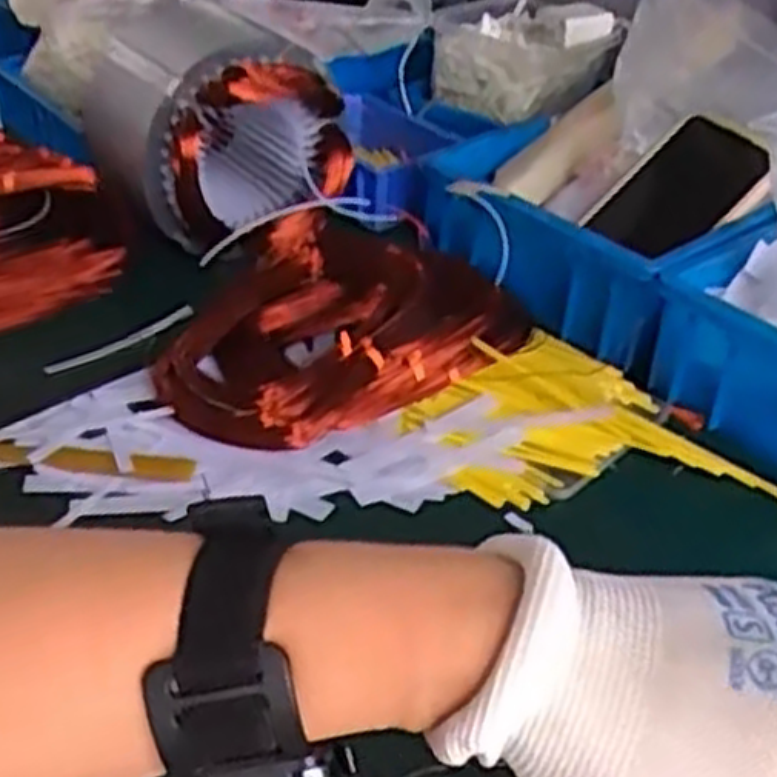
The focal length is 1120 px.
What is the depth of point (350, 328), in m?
0.664
